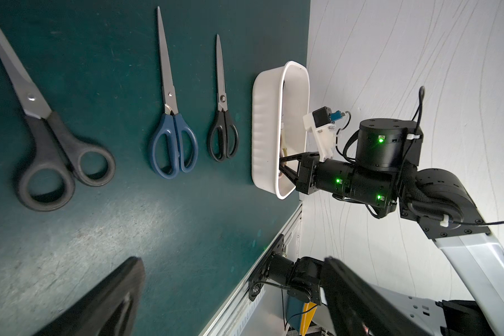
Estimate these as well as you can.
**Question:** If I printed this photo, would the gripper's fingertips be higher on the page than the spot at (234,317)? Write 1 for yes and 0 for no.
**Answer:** 1.

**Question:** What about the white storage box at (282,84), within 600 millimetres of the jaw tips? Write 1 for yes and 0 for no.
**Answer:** 1

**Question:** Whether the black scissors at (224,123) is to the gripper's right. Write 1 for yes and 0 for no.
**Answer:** 0

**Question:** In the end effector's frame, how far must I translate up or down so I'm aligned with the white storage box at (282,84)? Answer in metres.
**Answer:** You'd move 0.055 metres up.

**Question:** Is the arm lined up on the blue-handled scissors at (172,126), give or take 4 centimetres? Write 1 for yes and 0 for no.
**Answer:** 0

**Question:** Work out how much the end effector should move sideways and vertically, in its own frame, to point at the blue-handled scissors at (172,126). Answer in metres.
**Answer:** Shift 0.070 metres left and 0.025 metres up.

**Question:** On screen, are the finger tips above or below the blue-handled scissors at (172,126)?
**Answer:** In the image, the finger tips are below the blue-handled scissors at (172,126).

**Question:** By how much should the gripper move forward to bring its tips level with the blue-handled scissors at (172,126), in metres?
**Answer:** Roughly 0.146 metres.

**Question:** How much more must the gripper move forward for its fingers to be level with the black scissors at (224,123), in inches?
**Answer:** The black scissors at (224,123) is 8.7 inches ahead.

